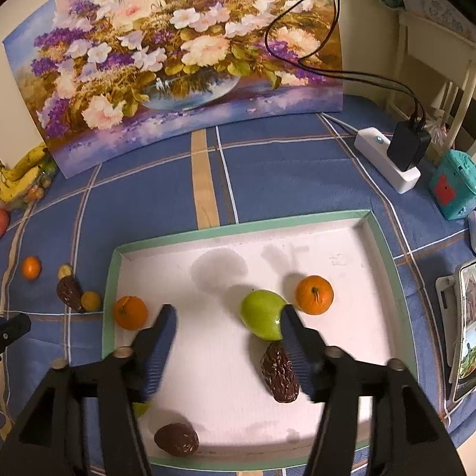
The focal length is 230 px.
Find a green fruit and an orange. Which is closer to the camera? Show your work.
Green fruit: pixel (260, 308), depth: about 17.4 cm
Orange: pixel (130, 313), depth: about 19.6 cm
Compare the depths: 17.4 < 19.6
Closer: green fruit
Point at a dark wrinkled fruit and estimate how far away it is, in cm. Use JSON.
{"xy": [279, 375], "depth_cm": 15.3}
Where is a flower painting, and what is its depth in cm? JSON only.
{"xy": [112, 78], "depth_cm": 25.2}
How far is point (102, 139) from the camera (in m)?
0.335
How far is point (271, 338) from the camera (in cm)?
17.5
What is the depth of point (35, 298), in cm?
25.7
